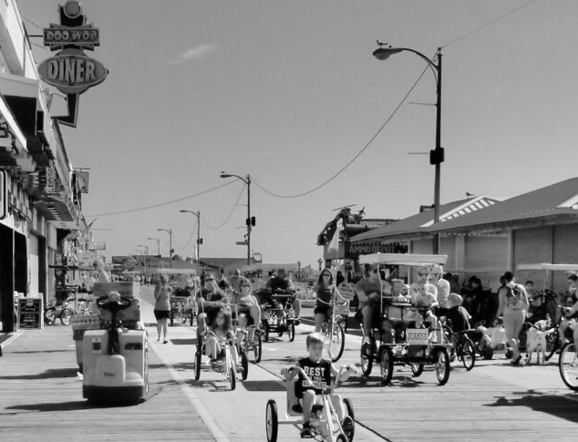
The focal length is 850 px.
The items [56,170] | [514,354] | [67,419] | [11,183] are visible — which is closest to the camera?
[67,419]

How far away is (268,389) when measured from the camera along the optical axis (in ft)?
40.5

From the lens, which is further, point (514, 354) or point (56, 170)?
point (56, 170)

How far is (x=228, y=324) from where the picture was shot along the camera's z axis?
1330cm

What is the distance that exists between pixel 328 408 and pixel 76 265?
172ft

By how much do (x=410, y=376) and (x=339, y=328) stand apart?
6.39m

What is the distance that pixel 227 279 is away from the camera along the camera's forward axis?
17.0 meters

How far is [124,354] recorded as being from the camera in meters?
10.7

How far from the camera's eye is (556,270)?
20.8 metres

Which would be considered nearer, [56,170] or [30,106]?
[30,106]

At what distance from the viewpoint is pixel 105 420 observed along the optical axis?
952 centimetres

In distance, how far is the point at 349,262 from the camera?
40669mm

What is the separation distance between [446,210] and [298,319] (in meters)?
17.7

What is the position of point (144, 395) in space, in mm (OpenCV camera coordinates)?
(-1890, 2277, 10948)

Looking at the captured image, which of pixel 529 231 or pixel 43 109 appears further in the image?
pixel 529 231

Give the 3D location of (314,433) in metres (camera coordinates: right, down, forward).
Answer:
(0.25, 2.06, 8.12)

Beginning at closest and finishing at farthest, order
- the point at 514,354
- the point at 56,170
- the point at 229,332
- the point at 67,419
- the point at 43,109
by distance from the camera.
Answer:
the point at 67,419 < the point at 229,332 < the point at 514,354 < the point at 43,109 < the point at 56,170

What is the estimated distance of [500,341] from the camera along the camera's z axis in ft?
56.7

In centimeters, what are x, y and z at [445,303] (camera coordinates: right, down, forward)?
(307, 161, 1668)

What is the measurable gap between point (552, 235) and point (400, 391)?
45.9 ft

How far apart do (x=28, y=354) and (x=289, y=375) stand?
11.9 meters

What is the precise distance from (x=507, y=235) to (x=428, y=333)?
15.6 meters

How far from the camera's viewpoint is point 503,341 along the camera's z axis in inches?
680
